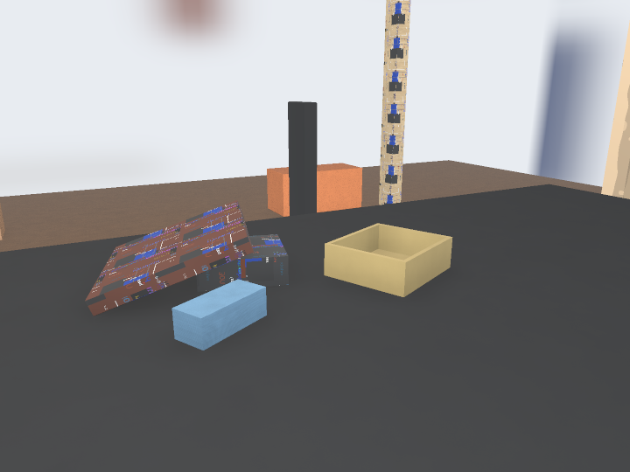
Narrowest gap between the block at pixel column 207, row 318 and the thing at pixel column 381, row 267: 124 mm
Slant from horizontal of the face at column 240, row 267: 90 degrees
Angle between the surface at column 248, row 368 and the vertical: 90 degrees
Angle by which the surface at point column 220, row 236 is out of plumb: 71 degrees
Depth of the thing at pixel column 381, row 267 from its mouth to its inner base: 35 mm
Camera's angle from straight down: 74 degrees
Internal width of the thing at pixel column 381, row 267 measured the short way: 97 mm
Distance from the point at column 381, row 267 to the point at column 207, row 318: 208 mm
